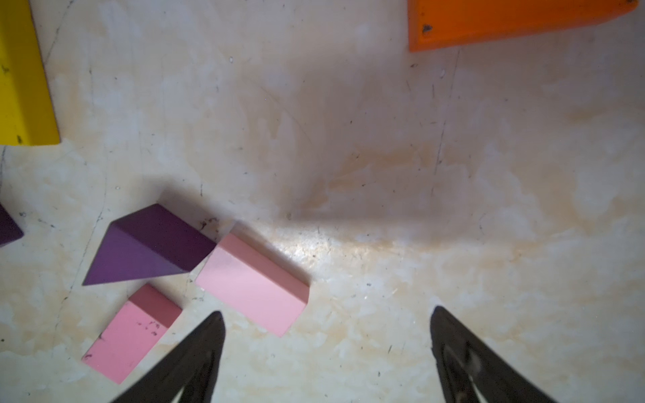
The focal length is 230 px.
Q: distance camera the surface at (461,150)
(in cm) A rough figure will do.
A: 13 centimeters
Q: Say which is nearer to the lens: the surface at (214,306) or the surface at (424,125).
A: the surface at (424,125)
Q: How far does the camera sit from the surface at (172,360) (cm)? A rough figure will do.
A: 7 centimeters
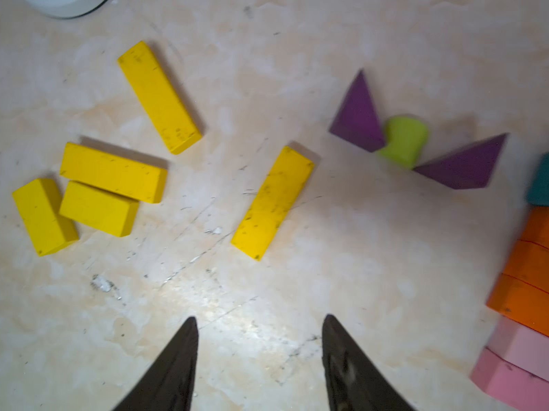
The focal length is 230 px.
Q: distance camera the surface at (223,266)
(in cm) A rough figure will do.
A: 21 centimeters
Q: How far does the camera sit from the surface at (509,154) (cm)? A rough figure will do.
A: 22 centimeters
